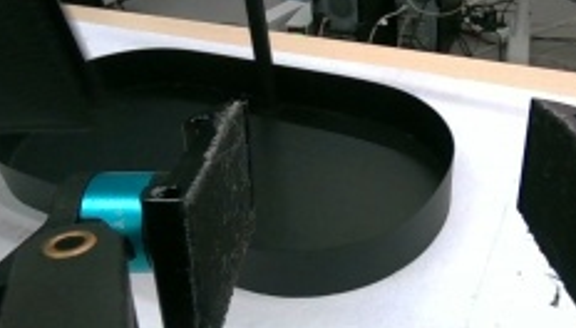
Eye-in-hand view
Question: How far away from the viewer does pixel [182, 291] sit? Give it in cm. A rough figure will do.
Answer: That's 8 cm.

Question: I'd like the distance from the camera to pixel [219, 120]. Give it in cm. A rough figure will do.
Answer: That's 10 cm.

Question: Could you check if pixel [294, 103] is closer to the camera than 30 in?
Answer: yes

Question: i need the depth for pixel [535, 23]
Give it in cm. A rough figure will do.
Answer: I'd say 194 cm.

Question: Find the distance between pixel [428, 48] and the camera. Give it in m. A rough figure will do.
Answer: 1.74 m.

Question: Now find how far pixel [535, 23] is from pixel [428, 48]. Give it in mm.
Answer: They're about 527 mm apart.

